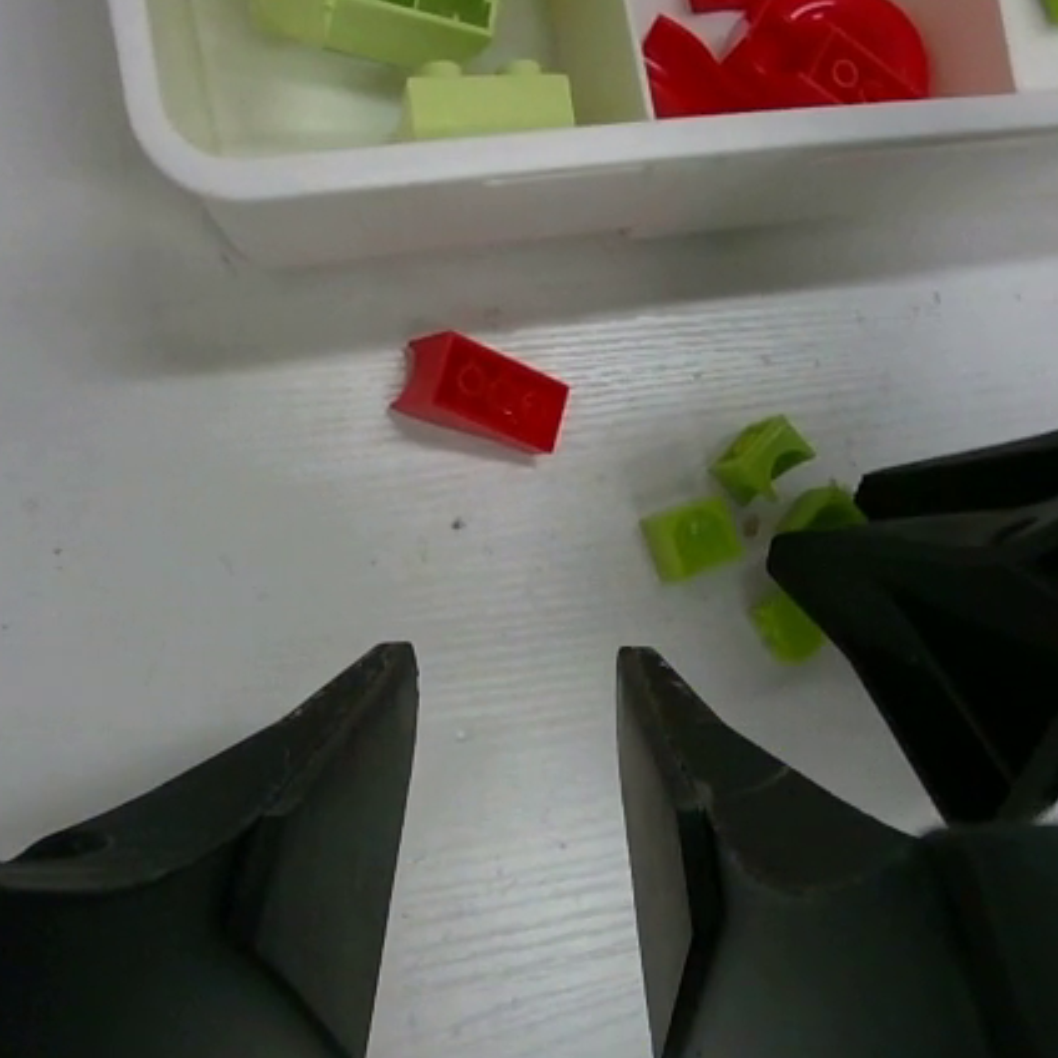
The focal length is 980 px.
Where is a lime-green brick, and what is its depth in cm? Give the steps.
Pixel: (692, 540)
Endpoints: (650, 553), (735, 525)
Size in pixels = √((735 - 650)² + (553 - 525)²) = 89 px
Real size ≈ 2.0 cm
Depth = focal length · real size / size in pixels = 980 · 2.0 / 89 = 22.0 cm
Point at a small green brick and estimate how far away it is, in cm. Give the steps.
Pixel: (769, 447)
Endpoints: (729, 494), (794, 429)
Size in pixels = √((794 - 729)² + (494 - 429)²) = 92 px
Real size ≈ 2.1 cm
Depth = focal length · real size / size in pixels = 980 · 2.1 / 92 = 22.4 cm
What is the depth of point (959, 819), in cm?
18.4
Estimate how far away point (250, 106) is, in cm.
20.4
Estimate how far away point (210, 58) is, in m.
0.203
